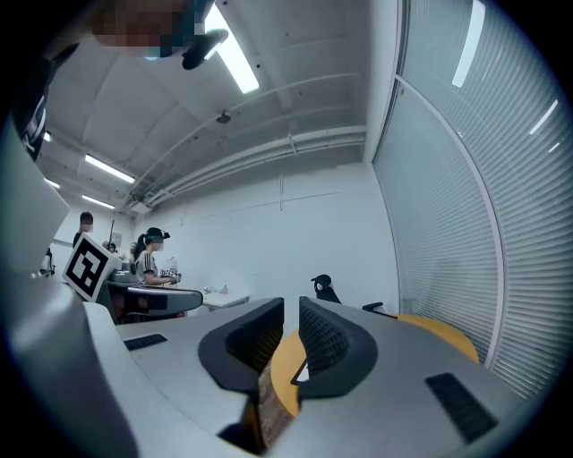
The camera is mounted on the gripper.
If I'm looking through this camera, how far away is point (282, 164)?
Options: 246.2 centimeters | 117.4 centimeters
246.2 centimeters
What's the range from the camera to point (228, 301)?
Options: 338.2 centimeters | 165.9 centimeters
165.9 centimeters
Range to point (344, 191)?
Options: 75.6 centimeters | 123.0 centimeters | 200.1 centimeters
200.1 centimeters
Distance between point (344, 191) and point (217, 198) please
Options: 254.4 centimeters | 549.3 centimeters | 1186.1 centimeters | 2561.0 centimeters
254.4 centimeters
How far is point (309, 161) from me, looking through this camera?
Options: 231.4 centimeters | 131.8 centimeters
231.4 centimeters
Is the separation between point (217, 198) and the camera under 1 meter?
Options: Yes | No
No
